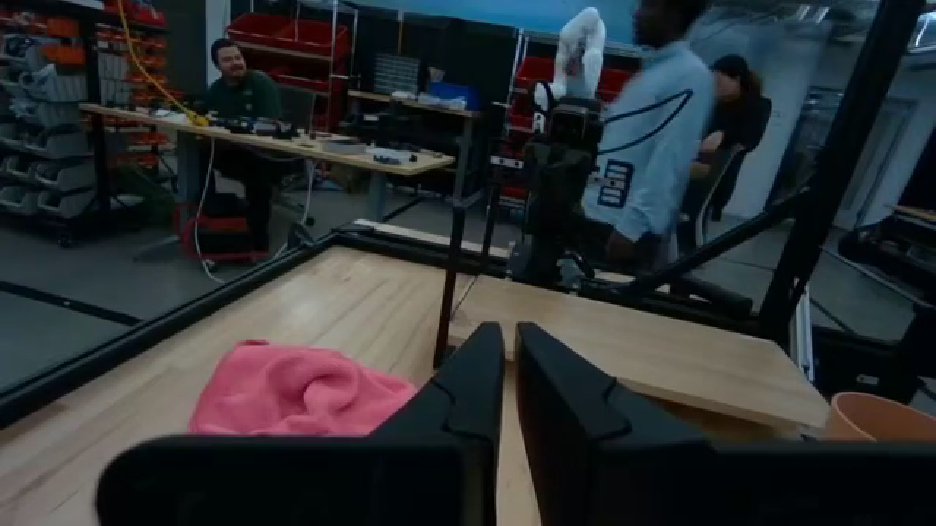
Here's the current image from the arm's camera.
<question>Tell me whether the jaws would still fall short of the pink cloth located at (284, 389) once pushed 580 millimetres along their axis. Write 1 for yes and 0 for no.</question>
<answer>0</answer>
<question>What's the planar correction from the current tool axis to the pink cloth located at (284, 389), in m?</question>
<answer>Shift 0.174 metres left and 0.184 metres down.</answer>
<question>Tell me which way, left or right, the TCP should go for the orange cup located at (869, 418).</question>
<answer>It's right for the orange cup located at (869, 418).</answer>
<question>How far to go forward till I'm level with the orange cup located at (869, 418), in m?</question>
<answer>Around 0.191 metres forward.</answer>
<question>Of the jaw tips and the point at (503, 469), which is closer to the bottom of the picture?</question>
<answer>The point at (503, 469) is nearer the bottom of the picture than the jaw tips.</answer>
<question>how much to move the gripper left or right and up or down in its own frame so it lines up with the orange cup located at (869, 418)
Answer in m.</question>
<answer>You'd move 0.283 metres right and 0.167 metres down.</answer>
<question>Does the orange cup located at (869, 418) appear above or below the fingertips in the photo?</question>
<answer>In the photo, the orange cup located at (869, 418) is below the fingertips.</answer>
